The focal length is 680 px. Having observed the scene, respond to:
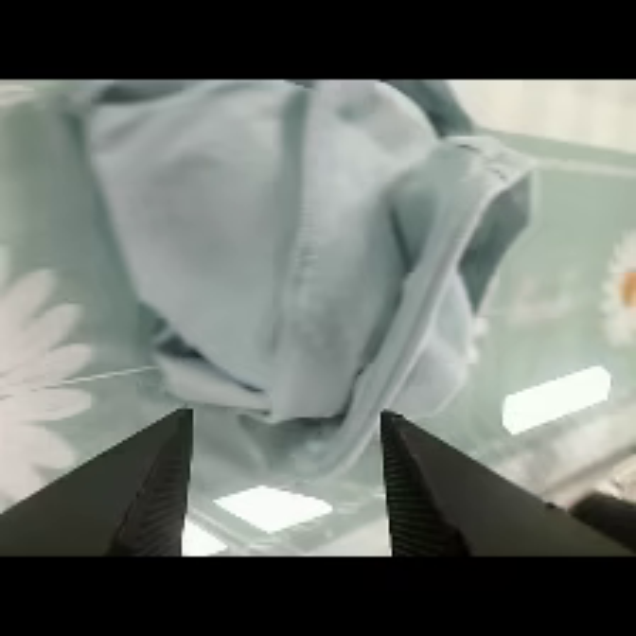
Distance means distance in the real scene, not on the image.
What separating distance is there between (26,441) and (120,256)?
87 millimetres

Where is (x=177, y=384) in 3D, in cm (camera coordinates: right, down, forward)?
(-5.6, 2.6, 32.4)

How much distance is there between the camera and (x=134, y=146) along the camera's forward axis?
11.74 inches

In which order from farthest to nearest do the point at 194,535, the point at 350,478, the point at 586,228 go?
the point at 586,228, the point at 350,478, the point at 194,535

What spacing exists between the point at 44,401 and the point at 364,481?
0.22m

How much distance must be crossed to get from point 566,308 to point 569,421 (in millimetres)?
111

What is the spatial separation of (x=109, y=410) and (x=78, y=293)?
5.4cm

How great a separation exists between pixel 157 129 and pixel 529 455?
0.43 meters

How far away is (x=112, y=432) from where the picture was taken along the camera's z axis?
1.005ft

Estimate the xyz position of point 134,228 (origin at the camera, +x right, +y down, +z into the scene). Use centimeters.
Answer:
(-7.1, -4.4, 30.1)

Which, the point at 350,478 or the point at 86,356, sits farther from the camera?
the point at 350,478

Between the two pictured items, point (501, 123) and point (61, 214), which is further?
point (501, 123)

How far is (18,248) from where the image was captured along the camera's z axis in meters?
0.27

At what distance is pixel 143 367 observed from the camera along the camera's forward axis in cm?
31.3

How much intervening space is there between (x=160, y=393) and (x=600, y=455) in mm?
524

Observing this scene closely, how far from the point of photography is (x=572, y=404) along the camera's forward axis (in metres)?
0.62

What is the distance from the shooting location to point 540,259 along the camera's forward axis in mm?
543

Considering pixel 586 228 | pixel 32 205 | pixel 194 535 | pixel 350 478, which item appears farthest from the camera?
pixel 586 228

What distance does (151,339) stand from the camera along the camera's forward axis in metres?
0.31

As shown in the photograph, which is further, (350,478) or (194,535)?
(350,478)

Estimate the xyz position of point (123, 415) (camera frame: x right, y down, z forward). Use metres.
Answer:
(-0.078, 0.039, 0.309)

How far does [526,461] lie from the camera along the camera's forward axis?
57.8 centimetres

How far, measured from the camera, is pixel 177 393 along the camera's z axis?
0.33m
